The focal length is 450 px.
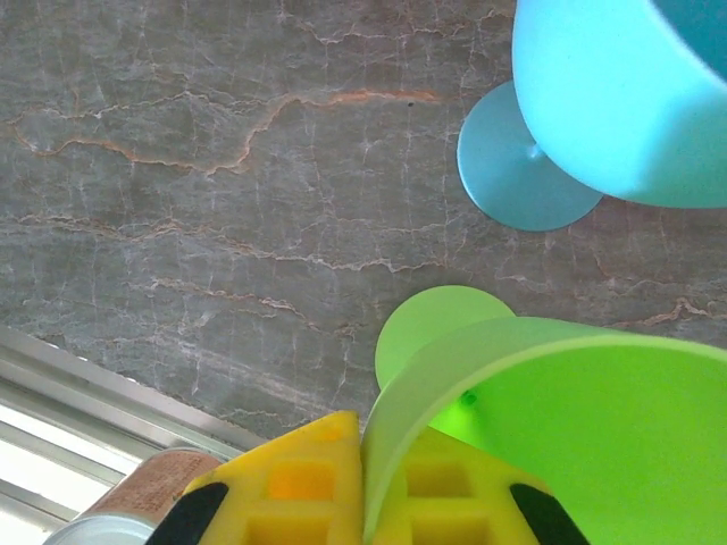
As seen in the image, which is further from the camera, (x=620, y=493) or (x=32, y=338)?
(x=32, y=338)

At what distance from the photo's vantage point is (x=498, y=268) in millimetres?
216

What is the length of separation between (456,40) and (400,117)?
4.6cm

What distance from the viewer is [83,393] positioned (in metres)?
0.232

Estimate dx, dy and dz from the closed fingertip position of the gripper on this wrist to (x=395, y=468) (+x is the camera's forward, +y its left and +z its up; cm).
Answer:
(-3.4, -0.3, 0.8)

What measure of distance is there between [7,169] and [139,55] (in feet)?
0.308

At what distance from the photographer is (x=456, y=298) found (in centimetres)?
21.5

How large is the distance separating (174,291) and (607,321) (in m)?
0.216

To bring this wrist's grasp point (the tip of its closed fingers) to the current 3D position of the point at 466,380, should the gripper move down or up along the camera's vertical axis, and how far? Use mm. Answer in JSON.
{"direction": "up", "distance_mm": 19}

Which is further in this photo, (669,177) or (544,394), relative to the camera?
(544,394)

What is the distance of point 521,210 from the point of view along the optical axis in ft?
0.698

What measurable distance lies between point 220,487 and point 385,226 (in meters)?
0.168

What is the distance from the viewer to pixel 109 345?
9.13 inches

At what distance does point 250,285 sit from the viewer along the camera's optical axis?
22.6 cm

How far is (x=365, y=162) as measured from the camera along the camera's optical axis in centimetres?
22.0

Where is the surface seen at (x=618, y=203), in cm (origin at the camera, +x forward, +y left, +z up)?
(21.1, -12.0, 3.1)

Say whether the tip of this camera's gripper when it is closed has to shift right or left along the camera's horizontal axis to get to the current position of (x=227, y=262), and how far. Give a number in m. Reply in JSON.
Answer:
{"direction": "left", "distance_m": 0.072}

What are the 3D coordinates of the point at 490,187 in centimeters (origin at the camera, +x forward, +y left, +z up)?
(21.4, -5.9, 3.9)

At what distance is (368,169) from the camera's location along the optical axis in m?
0.220

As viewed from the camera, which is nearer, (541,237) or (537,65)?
(537,65)

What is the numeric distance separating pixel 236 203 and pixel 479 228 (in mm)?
122

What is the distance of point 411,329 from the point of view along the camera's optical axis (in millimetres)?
217

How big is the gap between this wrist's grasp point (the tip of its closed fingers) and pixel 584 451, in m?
0.056

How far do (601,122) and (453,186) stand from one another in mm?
140

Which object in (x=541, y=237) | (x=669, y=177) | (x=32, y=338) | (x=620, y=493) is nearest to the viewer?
(x=669, y=177)

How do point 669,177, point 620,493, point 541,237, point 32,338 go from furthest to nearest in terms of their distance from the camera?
point 32,338 > point 541,237 > point 620,493 > point 669,177

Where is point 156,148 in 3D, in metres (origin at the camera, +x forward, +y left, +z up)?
(0.228, 0.110, 0.062)
